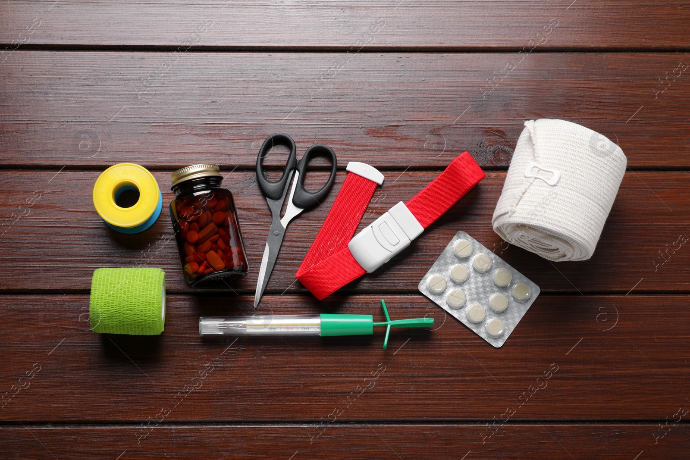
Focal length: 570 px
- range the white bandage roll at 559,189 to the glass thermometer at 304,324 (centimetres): 20
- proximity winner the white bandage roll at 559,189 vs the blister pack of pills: white bandage roll
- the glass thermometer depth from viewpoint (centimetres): 41
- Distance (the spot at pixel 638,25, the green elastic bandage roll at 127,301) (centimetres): 45
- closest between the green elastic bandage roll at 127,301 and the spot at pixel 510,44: green elastic bandage roll at 127,301
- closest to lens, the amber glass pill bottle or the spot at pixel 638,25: amber glass pill bottle
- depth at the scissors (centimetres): 43
